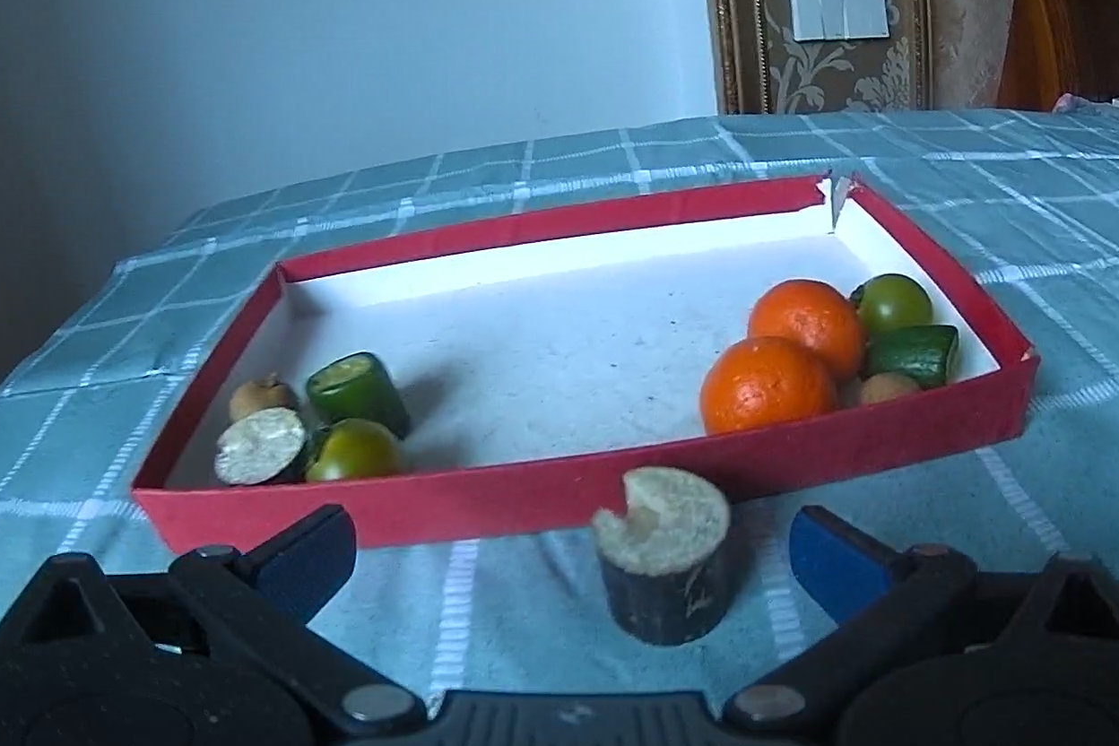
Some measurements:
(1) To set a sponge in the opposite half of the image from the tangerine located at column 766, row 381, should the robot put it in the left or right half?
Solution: left
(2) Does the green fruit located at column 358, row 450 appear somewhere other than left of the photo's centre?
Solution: no
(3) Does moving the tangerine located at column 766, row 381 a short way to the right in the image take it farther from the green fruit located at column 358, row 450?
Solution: yes
